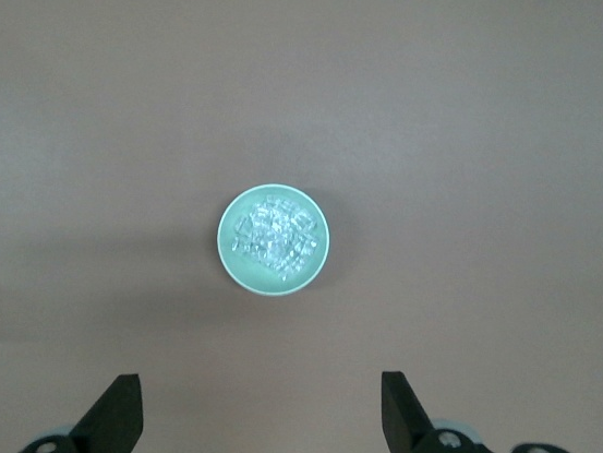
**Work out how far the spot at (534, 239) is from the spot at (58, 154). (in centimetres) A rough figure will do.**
Around 64 cm.

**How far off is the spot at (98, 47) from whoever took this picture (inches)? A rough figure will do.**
Around 21 in.

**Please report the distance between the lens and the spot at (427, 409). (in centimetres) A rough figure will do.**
Around 58 cm.

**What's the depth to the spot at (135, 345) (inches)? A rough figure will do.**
Around 22 in.

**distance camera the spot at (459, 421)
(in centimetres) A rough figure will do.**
Around 59 cm.

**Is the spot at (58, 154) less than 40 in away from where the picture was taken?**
Yes.

